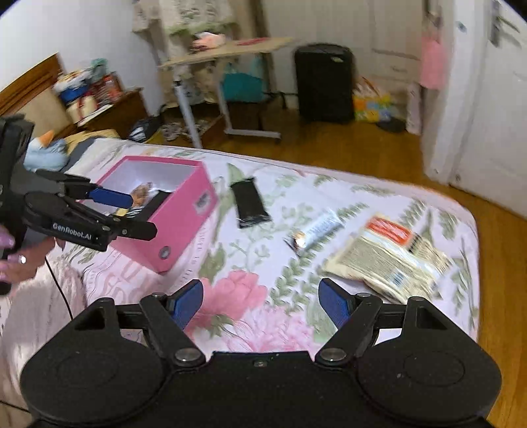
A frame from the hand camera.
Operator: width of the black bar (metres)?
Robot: 0.054 m
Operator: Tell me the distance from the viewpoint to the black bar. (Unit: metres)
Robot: 0.499 m
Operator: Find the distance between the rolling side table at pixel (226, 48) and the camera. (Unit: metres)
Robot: 0.887 m
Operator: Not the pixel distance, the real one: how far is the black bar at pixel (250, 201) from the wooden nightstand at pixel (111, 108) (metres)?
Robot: 1.283 m
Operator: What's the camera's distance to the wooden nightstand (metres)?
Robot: 1.155 m
